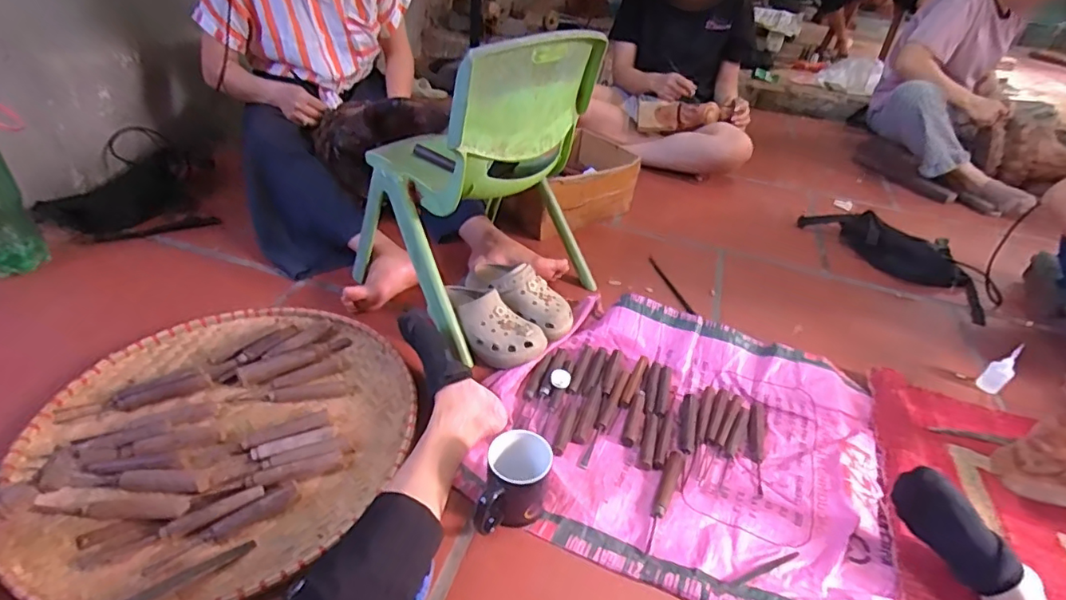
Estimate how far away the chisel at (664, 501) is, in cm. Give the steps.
Edge pixels: (683, 454), (645, 552)
Actual size ≈ 14.3 cm
Size in the image = √((683 - 645)² + (552 - 454)²) = 105 px
Focal length ≈ 540 px
Distance from the camera = focal length · actual size / size in the image = 540 · 14.3 / 105 = 73.5 cm
